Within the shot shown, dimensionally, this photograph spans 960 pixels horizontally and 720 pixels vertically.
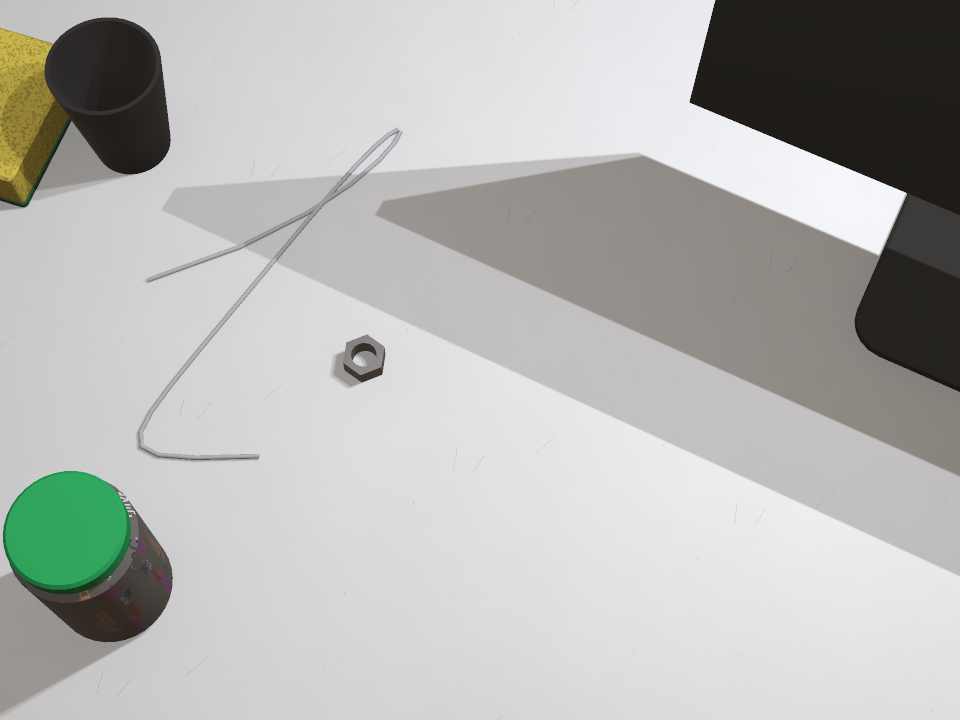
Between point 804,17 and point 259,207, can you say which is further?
point 259,207

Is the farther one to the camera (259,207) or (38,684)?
(259,207)

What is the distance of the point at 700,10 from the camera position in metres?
1.103

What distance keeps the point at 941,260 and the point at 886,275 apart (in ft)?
0.134

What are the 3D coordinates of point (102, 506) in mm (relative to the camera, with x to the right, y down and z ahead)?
(-209, 81, 816)

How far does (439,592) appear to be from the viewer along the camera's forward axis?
0.931 metres

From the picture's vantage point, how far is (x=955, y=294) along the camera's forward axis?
100.3 centimetres

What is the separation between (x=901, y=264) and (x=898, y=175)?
0.084 meters

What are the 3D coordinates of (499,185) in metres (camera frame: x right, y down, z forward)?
(0.014, -0.123, 1.044)

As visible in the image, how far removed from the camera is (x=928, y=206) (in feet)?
3.376

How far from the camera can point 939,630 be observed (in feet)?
3.032

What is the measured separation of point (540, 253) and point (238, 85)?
0.257 meters

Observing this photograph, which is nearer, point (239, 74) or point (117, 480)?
point (117, 480)

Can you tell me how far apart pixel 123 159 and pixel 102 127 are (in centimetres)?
5.2

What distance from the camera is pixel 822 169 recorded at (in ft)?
3.449

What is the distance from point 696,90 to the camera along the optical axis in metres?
0.971

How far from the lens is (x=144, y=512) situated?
3.115ft
